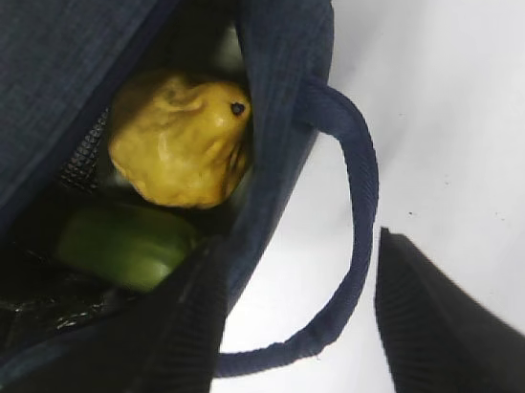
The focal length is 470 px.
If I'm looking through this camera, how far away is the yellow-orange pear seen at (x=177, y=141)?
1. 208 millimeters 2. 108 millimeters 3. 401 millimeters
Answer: 1. 208 millimeters
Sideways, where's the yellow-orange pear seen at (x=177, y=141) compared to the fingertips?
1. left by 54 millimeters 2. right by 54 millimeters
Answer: 1. left by 54 millimeters
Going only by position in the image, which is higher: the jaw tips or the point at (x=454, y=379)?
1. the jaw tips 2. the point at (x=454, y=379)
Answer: 1. the jaw tips
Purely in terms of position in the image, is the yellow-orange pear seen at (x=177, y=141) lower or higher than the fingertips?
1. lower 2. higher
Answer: 2. higher
